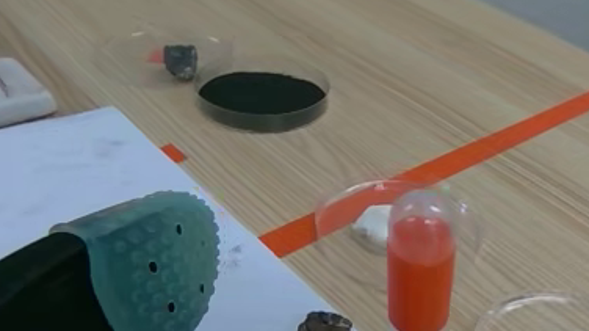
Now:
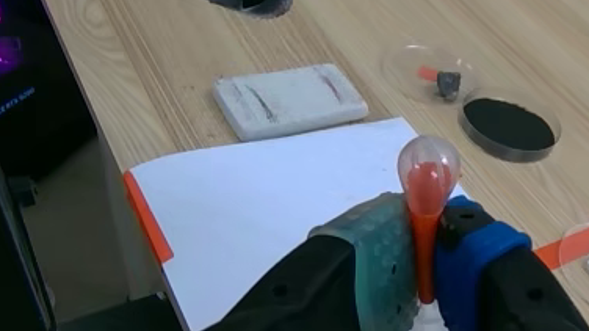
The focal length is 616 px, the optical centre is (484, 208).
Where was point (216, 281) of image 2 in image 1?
out of view
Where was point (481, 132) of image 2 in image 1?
[221, 106]
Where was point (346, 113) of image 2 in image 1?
[17, 108]
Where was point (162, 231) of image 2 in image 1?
out of view
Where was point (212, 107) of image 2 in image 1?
out of view
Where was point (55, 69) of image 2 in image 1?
out of view
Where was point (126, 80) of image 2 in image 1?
out of view
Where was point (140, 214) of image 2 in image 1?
out of view
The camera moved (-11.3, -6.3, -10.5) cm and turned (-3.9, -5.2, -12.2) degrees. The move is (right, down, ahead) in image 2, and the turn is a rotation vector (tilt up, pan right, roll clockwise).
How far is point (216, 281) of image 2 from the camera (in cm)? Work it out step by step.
Same point in image 1: out of view, so can't triangulate
Depth by eye ≈ 35.2 cm
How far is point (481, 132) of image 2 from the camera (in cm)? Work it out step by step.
Same point in image 1: (221, 106)
Lens distortion: small
Corrected for the turn = (221, 106) rotated by (3.9, 5.2, 12.2) degrees = (312, 20)
Shift in x = 312 − 481 = -169 px
Pixels from centre = 312 − 484 = -172 px
Depth = (focal length × move right − pixels from centre × move ahead) ÷ shift = (616 × (-11.3) − (-172) × (-10.5)) ÷ (-169) = (-6960.8 − 1806) ÷ (-169) = -8766.8 ÷ (-169) = 51.9 cm
